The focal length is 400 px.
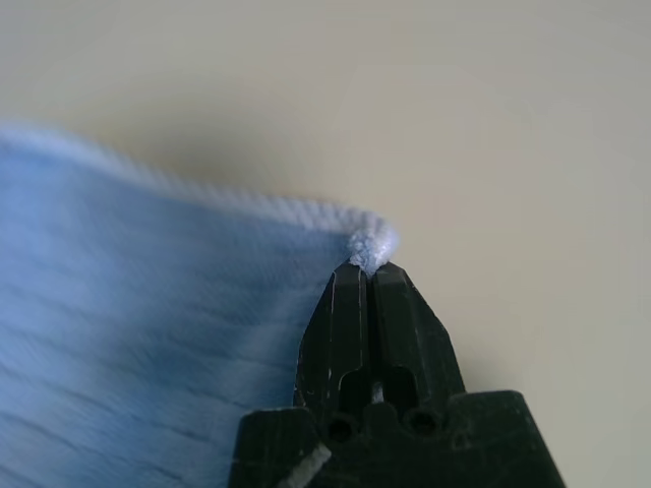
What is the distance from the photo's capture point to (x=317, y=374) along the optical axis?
81mm

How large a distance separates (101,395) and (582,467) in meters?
0.15

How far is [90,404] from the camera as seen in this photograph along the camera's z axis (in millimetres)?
124

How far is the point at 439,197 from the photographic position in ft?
0.51

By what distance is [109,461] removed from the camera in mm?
120

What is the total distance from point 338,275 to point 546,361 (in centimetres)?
8.3

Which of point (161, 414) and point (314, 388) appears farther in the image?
point (161, 414)

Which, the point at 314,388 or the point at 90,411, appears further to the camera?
the point at 90,411

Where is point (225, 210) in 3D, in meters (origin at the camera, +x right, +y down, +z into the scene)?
(-0.033, -0.011, 0.140)

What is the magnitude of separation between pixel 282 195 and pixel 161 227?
0.04 metres

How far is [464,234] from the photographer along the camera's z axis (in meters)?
0.15

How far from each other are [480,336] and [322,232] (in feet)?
0.21

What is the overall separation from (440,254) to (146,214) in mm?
107

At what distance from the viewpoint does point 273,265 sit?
13.7 cm

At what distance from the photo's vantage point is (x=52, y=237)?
13.6 centimetres

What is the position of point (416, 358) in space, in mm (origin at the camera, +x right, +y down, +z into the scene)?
(19, 23, 80)

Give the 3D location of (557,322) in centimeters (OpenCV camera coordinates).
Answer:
(8.5, 2.8, 14.2)

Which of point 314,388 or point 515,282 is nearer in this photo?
point 314,388

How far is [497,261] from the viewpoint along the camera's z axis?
5.83 inches

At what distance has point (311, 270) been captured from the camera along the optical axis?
0.14 metres

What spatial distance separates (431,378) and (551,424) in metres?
0.08
